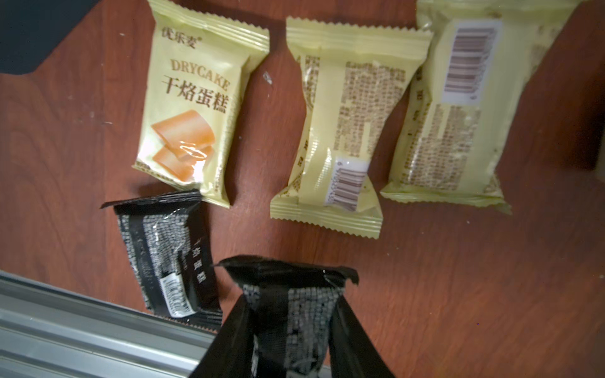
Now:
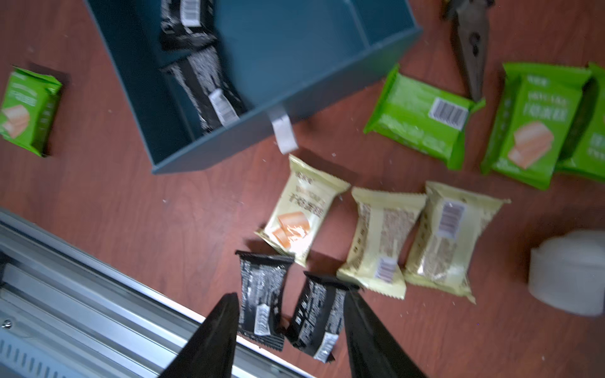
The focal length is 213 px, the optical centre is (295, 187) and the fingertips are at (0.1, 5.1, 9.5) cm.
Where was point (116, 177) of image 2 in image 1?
out of view
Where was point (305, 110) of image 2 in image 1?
out of view
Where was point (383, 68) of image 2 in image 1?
out of view
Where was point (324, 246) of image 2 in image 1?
[253, 169]
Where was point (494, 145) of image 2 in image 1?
out of view
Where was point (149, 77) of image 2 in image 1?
out of view
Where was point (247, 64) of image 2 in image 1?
out of view
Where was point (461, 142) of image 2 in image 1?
out of view
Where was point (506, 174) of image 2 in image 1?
out of view
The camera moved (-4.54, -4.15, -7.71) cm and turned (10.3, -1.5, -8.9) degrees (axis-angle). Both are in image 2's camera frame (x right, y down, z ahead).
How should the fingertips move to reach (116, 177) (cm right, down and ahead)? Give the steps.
Match in image 1: out of view, so can't triangulate
Depth ~ 22.1 cm
Right of the camera = (x - centre x) * depth / focal length = (116 - 295) * 22.1 / 213 = -18.6 cm
Down from the camera = (y - centre y) * depth / focal length = (177 - 187) * 22.1 / 213 = -1.0 cm
From the fingertips = (right, down, depth) - fingertips = (-18.6, -1.0, 22.1) - (0.1, 5.1, 9.5) = (-18.7, -6.1, 12.6) cm
Between the fingers? no
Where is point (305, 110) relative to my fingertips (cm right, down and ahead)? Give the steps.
Match in image 1: out of view, so can't triangulate
Depth ~ 16.5 cm
Right of the camera ~ 0.8 cm
Down from the camera ~ -5.6 cm
From the fingertips = (right, down, depth) - fingertips = (0.8, -5.6, 16.5) - (0.1, 5.1, 9.5) = (0.7, -10.7, 7.0) cm
Between the fingers? no
